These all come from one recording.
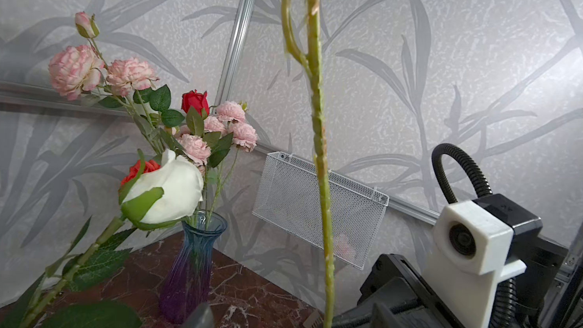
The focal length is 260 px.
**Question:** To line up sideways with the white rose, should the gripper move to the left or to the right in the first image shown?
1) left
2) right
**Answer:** 1

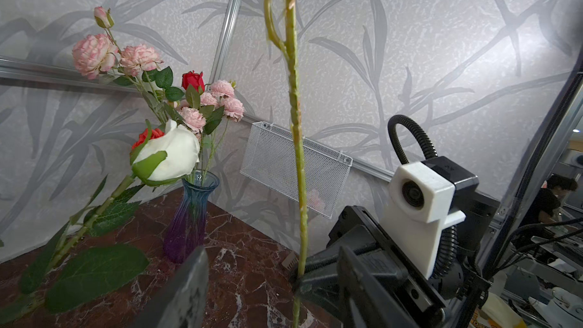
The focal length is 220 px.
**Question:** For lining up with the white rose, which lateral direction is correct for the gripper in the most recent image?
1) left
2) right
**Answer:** 1

